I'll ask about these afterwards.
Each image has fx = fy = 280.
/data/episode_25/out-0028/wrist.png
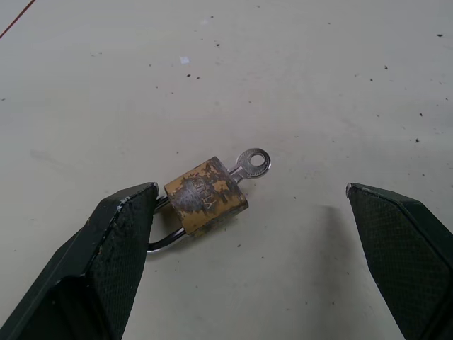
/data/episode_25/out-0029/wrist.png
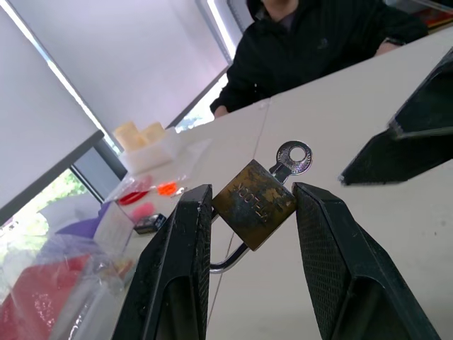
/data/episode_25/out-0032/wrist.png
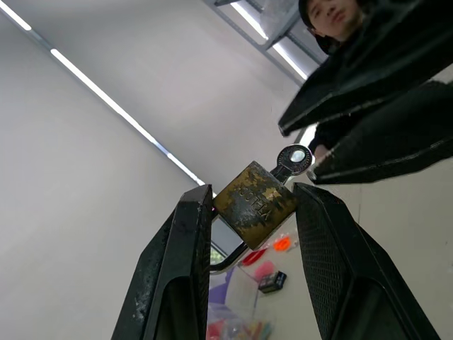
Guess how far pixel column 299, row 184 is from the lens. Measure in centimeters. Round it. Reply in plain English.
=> 10 cm from the camera.
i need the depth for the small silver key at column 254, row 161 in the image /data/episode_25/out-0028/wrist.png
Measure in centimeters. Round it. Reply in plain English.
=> 12 cm from the camera.
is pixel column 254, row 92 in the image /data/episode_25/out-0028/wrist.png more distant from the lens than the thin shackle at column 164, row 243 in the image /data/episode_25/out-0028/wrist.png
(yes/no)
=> yes
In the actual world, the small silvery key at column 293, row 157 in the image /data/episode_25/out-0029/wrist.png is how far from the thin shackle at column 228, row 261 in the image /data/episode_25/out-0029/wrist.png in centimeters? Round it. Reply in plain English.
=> Looks like 5 cm.
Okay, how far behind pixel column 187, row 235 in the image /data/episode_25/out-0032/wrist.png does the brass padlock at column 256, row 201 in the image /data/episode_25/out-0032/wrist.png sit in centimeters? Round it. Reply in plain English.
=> 3 cm farther.
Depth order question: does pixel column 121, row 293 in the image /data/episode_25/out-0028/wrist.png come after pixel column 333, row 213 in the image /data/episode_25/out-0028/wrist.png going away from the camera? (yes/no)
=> no
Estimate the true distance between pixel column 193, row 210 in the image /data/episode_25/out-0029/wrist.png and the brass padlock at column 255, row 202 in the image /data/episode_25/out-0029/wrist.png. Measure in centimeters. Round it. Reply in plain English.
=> The distance is about 3 cm.
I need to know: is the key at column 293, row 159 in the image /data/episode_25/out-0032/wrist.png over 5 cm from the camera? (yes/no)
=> yes
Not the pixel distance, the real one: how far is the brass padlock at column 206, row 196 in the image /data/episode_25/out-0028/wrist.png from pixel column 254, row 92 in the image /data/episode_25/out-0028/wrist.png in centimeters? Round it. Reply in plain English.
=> The distance is about 7 cm.
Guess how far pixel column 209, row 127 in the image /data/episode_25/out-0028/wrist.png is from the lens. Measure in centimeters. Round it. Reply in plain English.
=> That's 13 cm.
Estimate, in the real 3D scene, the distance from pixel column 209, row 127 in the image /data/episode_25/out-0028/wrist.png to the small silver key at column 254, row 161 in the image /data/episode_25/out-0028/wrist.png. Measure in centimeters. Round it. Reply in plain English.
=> That's roughly 3 cm.
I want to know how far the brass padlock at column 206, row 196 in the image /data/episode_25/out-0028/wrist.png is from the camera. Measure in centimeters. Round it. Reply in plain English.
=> Around 10 cm.
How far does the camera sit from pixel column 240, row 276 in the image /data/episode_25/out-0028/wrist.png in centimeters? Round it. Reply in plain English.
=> About 10 cm from the camera.
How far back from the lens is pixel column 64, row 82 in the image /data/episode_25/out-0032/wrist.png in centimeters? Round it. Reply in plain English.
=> 92 cm.
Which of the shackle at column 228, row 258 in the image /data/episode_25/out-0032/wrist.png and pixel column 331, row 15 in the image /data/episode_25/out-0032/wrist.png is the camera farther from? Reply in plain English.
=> Pixel column 331, row 15 in the image /data/episode_25/out-0032/wrist.png, by depth.
